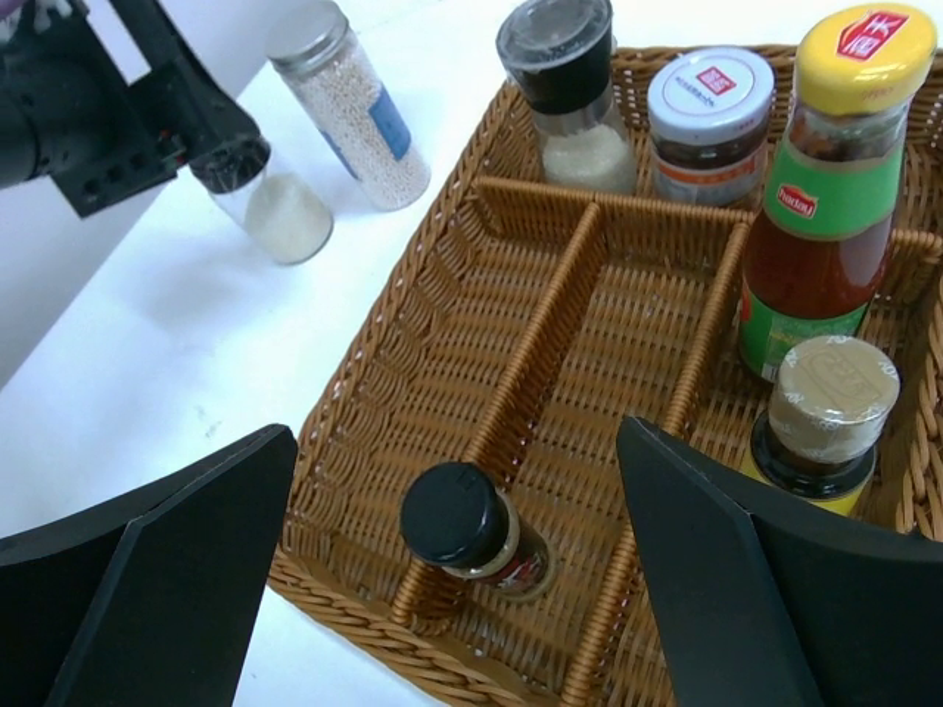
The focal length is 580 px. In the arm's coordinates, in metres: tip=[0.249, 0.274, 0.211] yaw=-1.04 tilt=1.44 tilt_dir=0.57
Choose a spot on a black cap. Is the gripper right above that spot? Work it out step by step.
Black cap: pixel (453, 514)
Spot straight below the gripper: (589, 576)
Offset right in the picture ≈ -0.033 m
Offset up in the picture ≈ 0.005 m
Picture right, in the arm's axes = (cos(yaw), sin(yaw)) = (cos(-1.04), sin(-1.04)) = (0.506, -0.862)
Picture up, in the arm's axes = (-sin(yaw), cos(yaw)) = (0.862, 0.506)
Move = offset right · picture right + offset up · picture up = -0.033 · (0.506, -0.862) + 0.005 · (0.862, 0.506) = (-0.012, 0.031) m
Target = tip + move = (0.249, 0.274) + (-0.012, 0.031) = (0.237, 0.305) m
Length of the move = √((-0.012)² + 0.031²) = 0.033 m
Lined up (within 0.02 m)? 0.033 ≥ 0.02, so no
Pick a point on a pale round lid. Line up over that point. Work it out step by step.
Pale round lid: pixel (712, 95)
Spot straight below the gripper: (589, 576)
Offset right in the picture ≈ 0.107 m
Offset up in the picture ≈ 0.206 m
Picture right, in the arm's axes = (cos(yaw), sin(yaw)) = (cos(-1.04), sin(-1.04)) = (0.506, -0.862)
Picture up, in the arm's axes = (-sin(yaw), cos(yaw)) = (0.862, 0.506)
Move = offset right · picture right + offset up · picture up = 0.107 · (0.506, -0.862) + 0.206 · (0.862, 0.506) = (0.232, 0.012) m
Target = tip + move = (0.249, 0.274) + (0.232, 0.012) = (0.481, 0.286) m
Length of the move = √(0.232² + 0.012²) = 0.232 m
Lined up already (within 0.02 m)? 0.232 ≥ 0.02, so no
